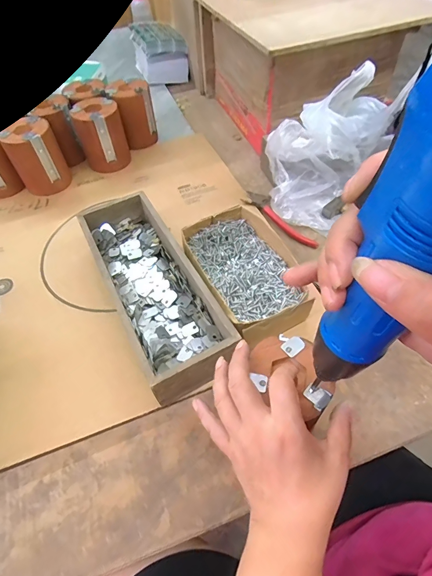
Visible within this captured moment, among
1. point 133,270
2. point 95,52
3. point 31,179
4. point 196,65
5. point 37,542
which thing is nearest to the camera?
point 37,542

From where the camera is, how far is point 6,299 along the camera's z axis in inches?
18.21

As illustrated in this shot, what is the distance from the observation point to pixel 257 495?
9.45 inches

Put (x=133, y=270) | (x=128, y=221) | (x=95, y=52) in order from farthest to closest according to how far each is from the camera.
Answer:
(x=95, y=52), (x=128, y=221), (x=133, y=270)

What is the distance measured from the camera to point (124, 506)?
0.33m

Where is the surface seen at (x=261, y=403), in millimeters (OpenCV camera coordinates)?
(35, 88, 259)

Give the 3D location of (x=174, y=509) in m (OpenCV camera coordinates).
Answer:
(-0.039, 0.209, 0.322)

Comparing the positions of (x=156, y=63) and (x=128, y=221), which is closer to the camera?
(x=128, y=221)

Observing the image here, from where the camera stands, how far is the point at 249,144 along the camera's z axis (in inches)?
26.42

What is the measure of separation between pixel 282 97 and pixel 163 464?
21.29 inches

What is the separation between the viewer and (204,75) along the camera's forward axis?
769 mm

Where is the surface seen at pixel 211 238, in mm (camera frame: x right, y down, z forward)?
(-6, -69, 475)

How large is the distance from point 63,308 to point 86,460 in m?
0.19

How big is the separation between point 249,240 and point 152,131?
1.135 feet

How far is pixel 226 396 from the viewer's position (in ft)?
0.89

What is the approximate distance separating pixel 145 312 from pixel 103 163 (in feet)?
1.12

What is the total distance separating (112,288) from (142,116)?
1.294 feet

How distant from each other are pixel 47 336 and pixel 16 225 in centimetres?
23.2

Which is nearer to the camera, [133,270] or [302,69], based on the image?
[133,270]

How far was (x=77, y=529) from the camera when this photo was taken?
316 millimetres

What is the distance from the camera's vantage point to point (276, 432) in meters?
0.24

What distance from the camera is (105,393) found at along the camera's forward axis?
1.272 ft

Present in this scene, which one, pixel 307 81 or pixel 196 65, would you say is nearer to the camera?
pixel 307 81
